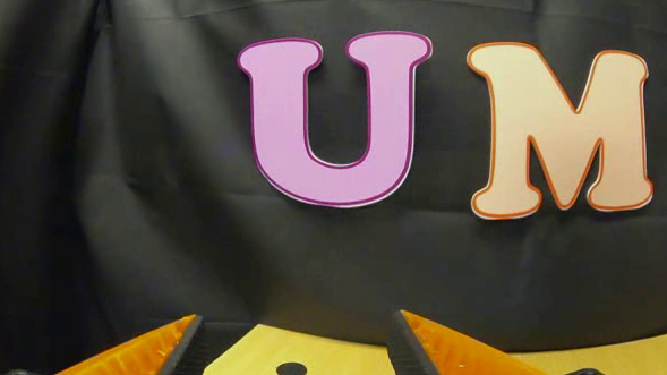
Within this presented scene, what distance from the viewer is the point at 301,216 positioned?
561mm

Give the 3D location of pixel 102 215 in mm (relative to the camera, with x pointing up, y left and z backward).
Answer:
(-71, 454, -611)

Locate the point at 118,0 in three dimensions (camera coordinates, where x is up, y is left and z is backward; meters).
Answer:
(0.431, 0.434, -0.550)

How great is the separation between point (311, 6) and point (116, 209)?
0.556 m

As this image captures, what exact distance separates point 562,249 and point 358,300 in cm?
34.7

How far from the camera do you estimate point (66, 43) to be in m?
0.492

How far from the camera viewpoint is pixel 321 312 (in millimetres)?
618

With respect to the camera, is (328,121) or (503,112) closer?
(503,112)

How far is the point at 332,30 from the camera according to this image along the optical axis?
505 mm

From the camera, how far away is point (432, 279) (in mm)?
542

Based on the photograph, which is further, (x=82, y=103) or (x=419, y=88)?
(x=82, y=103)

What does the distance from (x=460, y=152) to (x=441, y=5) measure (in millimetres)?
260

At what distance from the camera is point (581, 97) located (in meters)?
0.426

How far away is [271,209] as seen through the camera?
1.867 feet

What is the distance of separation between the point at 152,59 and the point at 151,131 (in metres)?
0.152

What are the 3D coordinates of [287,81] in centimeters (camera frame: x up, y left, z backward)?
(18.0, 6.8, -51.4)

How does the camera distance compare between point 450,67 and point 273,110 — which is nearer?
point 450,67

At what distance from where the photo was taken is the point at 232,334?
0.670 meters

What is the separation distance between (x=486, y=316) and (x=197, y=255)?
0.532m

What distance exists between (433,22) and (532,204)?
33.7 cm

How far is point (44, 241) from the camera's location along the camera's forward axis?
0.512 meters
